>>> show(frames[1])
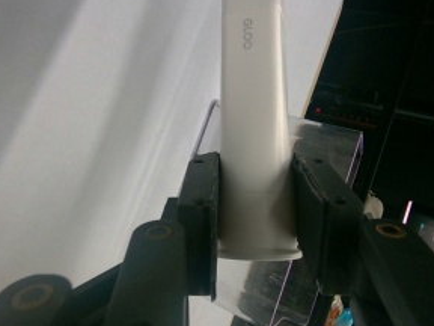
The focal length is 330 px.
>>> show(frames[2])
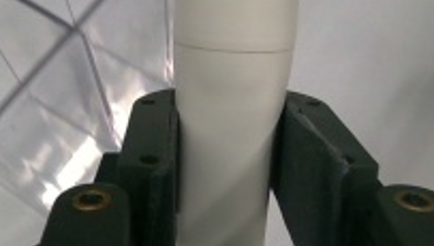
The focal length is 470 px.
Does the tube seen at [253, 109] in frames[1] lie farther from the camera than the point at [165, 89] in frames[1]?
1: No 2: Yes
1: No
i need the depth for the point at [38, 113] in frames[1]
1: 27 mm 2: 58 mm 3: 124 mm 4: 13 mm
3: 124 mm
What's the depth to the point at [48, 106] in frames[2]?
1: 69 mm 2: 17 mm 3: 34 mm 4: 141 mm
4: 141 mm
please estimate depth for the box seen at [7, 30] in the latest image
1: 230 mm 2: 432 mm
1: 230 mm
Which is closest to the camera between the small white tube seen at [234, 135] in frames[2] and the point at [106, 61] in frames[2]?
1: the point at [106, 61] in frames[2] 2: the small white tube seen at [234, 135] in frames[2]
2: the small white tube seen at [234, 135] in frames[2]
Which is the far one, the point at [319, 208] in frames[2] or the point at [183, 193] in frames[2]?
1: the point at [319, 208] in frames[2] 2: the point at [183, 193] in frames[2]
2: the point at [183, 193] in frames[2]
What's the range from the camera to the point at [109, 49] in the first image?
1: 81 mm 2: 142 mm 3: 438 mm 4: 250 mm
2: 142 mm
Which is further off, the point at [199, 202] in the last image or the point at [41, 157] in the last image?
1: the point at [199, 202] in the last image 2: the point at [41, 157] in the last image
2: the point at [41, 157] in the last image
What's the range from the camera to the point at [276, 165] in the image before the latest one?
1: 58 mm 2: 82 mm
2: 82 mm
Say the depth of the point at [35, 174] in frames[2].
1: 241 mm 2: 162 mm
2: 162 mm
